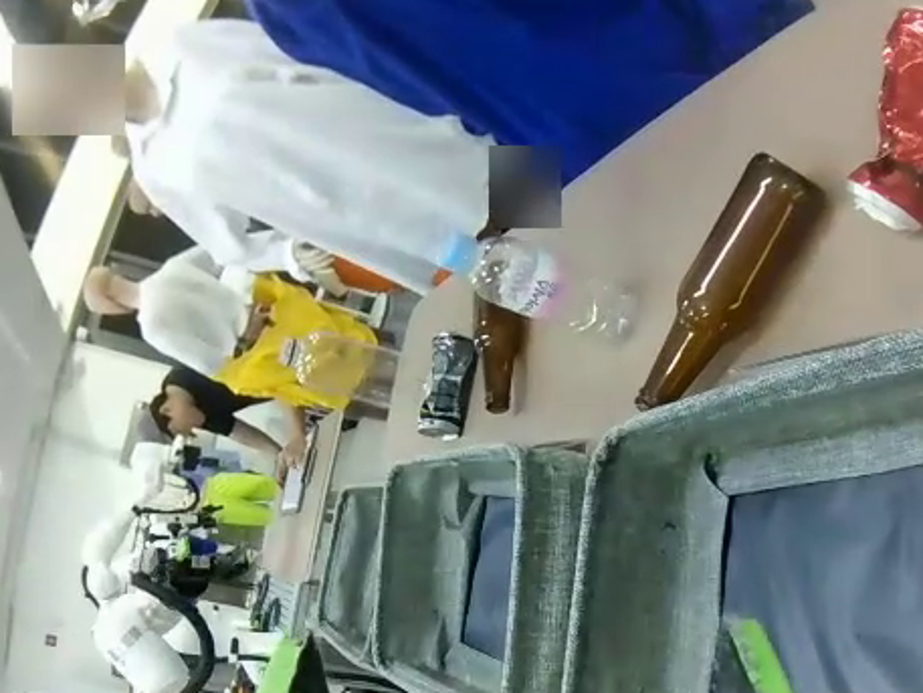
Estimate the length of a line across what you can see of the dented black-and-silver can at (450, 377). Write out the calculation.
Real size ≈ 12.8 cm
Edge pixels: (439, 436), (458, 337)
Apparent size = √((458 − 439)² + (436 − 337)²) = 101 px
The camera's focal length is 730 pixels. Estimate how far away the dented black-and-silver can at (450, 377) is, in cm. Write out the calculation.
Depth = focal length × real size / apparent size = 730 × 12.8 / 101 = 92.5 cm
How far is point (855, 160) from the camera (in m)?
0.400
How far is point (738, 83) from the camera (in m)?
0.529
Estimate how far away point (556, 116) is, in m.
0.731
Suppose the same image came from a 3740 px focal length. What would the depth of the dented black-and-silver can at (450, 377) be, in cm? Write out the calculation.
Depth = focal length × real size / apparent size = 3740 × 12.8 / 101 = 474.0 cm
